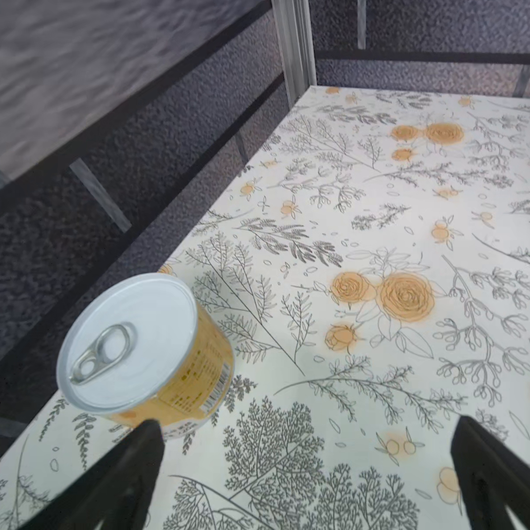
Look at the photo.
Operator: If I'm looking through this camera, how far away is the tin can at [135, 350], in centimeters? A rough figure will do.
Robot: 15 centimeters
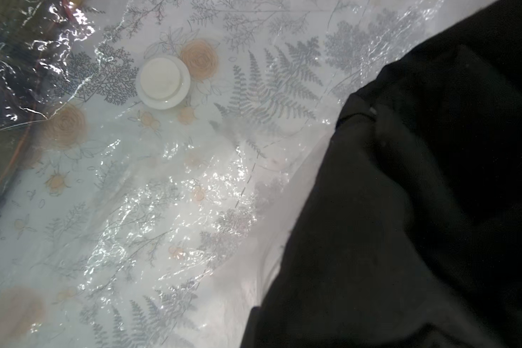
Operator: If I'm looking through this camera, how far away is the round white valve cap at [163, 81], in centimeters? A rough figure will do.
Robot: 25 centimeters
